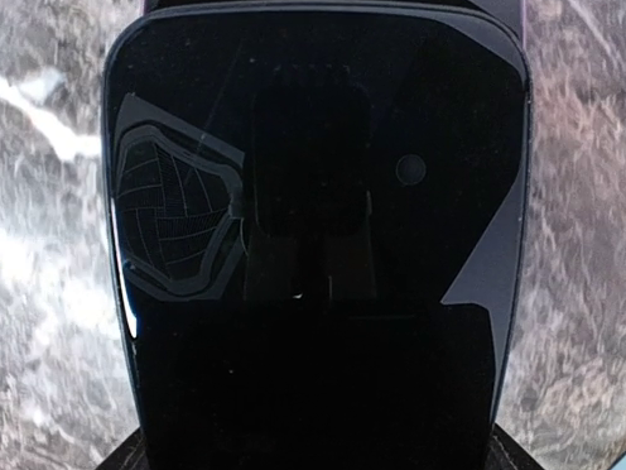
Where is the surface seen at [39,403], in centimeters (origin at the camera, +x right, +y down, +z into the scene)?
(-8.3, 5.1, 10.7)

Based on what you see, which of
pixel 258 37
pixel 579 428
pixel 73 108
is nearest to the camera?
pixel 258 37

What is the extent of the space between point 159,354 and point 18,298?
0.059 metres

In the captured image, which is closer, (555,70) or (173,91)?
(173,91)

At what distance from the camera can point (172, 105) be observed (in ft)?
0.223

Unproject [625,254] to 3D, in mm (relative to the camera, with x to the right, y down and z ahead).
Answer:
(89, 6, 102)

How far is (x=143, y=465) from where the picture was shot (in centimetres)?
7.3

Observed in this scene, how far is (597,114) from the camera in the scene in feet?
0.305

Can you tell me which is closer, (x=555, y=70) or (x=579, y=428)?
(x=555, y=70)

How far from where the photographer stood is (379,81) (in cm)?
6.8

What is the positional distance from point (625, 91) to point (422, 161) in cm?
7.4

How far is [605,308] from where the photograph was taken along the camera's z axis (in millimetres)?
105

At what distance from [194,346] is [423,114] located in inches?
2.24

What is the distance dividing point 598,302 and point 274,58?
10.7cm

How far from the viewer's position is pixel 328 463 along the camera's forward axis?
0.078 m

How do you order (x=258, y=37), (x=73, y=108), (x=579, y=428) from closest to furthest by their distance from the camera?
(x=258, y=37)
(x=73, y=108)
(x=579, y=428)

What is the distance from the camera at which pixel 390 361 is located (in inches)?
2.97

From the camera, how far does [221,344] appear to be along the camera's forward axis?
2.92 inches

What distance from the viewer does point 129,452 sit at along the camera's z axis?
0.072 meters

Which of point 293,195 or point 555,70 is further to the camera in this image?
point 555,70

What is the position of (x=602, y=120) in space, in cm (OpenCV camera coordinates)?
(7.6, -3.0, 9.3)
